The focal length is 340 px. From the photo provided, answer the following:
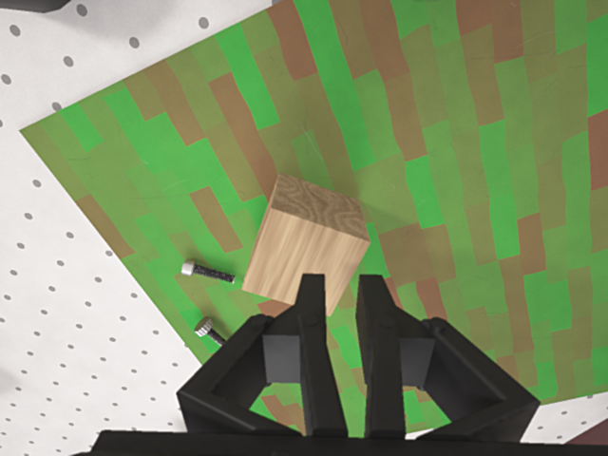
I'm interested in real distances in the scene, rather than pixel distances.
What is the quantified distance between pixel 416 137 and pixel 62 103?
168 mm

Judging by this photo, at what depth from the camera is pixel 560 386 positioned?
246mm

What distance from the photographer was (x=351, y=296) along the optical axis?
0.692ft

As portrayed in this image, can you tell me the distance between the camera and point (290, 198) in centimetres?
15.0

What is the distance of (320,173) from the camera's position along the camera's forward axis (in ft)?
0.570

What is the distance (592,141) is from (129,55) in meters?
0.218

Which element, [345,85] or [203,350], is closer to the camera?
[345,85]

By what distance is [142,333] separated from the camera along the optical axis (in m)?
0.231

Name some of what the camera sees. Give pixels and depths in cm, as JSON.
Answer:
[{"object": "block", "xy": [306, 241], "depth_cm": 14.2}, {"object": "bolt", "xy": [204, 271], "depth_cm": 19.6}]

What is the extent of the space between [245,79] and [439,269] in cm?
14.7

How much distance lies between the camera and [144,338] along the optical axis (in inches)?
9.17

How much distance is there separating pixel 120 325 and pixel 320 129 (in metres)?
0.183

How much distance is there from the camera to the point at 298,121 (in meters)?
0.162

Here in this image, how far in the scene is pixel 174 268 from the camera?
20.3 cm

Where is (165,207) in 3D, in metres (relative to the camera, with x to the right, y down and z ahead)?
(-0.074, -0.011, 0.184)

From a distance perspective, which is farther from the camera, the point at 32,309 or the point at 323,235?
the point at 32,309

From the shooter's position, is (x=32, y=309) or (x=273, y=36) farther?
(x=32, y=309)

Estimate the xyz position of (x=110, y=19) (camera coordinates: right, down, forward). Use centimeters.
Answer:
(-8.2, -8.8, 14.5)
